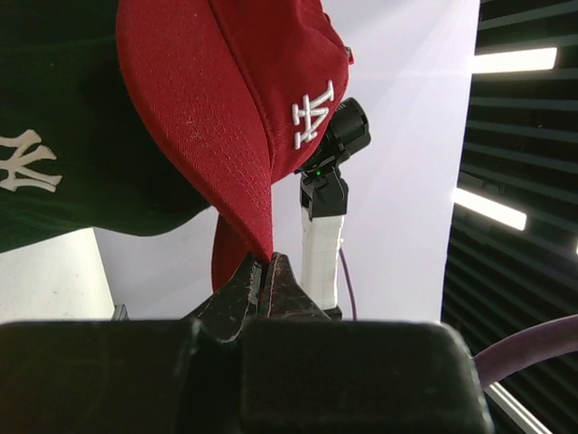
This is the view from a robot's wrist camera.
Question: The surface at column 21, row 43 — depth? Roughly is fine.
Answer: 15 centimetres, roughly.

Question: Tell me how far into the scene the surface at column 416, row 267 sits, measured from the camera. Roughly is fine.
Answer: Around 107 centimetres.

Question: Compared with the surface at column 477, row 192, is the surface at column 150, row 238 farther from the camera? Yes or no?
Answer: no

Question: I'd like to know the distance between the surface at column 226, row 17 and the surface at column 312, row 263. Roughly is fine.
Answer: They're about 46 centimetres apart.

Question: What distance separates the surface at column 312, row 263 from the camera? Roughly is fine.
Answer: Approximately 58 centimetres.

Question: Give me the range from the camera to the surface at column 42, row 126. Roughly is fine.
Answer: Maybe 16 centimetres.

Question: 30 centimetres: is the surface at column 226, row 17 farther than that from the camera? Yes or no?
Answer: no

